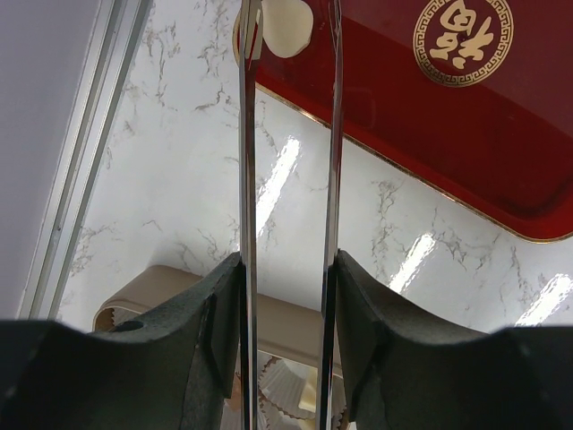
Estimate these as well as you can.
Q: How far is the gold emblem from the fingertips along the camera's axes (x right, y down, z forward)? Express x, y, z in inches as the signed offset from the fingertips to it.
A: 4.0, -4.9, 2.1
